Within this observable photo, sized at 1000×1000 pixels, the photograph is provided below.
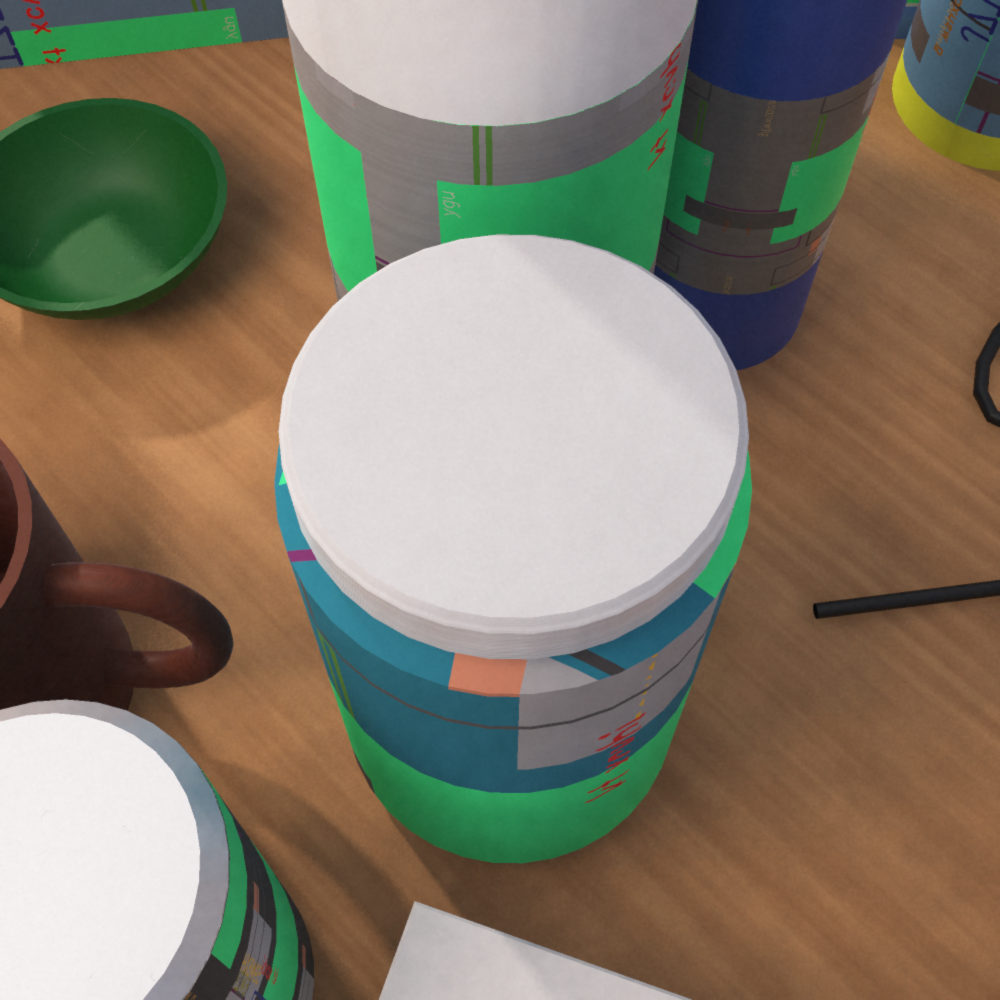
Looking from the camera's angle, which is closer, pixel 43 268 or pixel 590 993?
pixel 590 993

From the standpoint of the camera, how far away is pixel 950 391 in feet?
1.33

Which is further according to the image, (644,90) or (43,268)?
(43,268)

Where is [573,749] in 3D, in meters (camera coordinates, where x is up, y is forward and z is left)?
(-0.049, 0.253, -0.014)

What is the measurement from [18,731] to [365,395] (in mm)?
85

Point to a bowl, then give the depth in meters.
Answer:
(104,207), 0.438 meters

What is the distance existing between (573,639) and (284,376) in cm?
22.3

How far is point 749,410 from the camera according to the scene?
40.3 centimetres

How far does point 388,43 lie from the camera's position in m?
0.24

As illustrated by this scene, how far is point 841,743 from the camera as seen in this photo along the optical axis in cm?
35.2

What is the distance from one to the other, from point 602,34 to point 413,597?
0.11m

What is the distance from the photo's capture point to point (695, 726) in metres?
0.35

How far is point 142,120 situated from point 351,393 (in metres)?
0.25

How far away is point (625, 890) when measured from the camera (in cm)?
33.4

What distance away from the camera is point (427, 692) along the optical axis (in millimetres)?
228

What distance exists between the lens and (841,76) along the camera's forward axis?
30.6 centimetres

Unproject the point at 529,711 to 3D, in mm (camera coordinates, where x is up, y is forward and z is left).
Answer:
(-37, 229, -5)

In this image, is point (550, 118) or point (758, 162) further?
point (758, 162)
